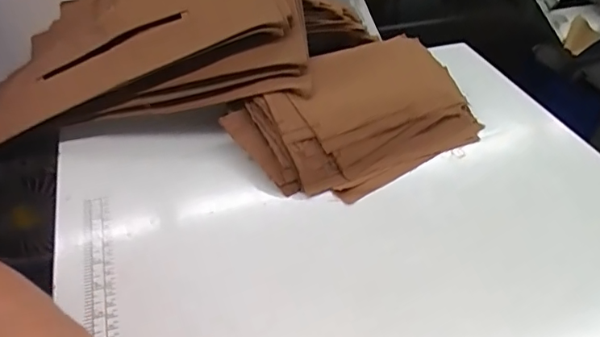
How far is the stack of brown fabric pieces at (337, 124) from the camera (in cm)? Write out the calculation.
Endpoints: (260, 166), (449, 73)
True size ≈ 22.1 cm
Size in the image = √((449 − 260)² + (166 − 73)²) = 211 px
Focal length ≈ 490 px
Depth = focal length × true size / size in the image = 490 × 22.1 / 211 = 51.3 cm
